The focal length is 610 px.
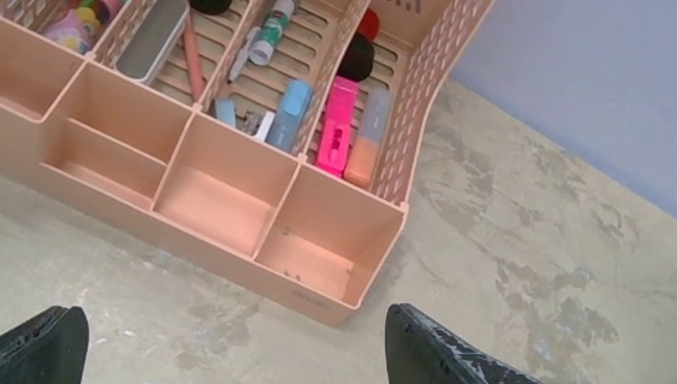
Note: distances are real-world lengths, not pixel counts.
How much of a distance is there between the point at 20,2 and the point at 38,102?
7.7cm

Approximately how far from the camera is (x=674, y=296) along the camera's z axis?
2.059 feet

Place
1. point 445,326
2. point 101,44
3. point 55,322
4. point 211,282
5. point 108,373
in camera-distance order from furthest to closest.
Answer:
1. point 445,326
2. point 211,282
3. point 101,44
4. point 108,373
5. point 55,322

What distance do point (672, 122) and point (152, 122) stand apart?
1.604 feet

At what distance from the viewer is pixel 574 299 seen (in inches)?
22.65

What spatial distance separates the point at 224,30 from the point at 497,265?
1.081ft

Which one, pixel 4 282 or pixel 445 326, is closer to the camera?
pixel 4 282

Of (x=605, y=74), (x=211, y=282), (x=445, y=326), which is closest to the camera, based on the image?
(x=211, y=282)

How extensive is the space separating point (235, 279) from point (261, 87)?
0.624ft

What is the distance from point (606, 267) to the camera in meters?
0.613

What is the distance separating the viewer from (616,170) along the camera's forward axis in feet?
2.233

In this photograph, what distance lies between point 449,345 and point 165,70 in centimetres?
46.2

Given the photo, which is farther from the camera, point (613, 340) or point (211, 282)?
point (613, 340)

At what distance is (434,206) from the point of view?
0.566 m

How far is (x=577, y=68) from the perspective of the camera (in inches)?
24.19

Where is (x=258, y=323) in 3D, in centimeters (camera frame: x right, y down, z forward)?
(-6.0, 9.7, 44.2)

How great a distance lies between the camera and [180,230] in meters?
0.413

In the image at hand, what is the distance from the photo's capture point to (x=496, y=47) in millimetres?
628

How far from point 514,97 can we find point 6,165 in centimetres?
49.5

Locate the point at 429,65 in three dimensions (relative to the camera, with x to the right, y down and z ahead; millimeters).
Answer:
(77, -108, 543)

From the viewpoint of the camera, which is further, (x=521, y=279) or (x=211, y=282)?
(x=521, y=279)

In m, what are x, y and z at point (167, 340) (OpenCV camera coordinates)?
(-0.119, 0.103, 0.408)

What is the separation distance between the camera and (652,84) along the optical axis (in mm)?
599
